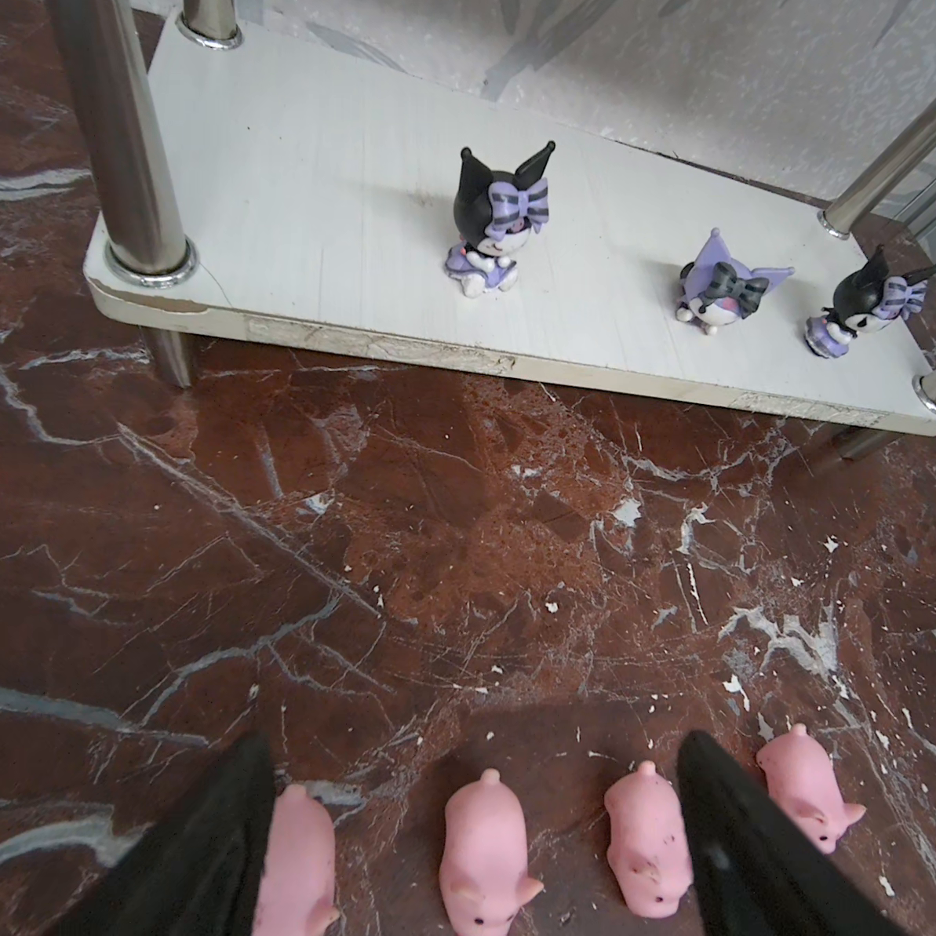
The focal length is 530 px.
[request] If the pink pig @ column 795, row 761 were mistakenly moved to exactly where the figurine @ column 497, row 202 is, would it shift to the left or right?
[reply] left
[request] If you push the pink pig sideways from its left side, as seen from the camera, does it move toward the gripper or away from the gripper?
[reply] away from the gripper
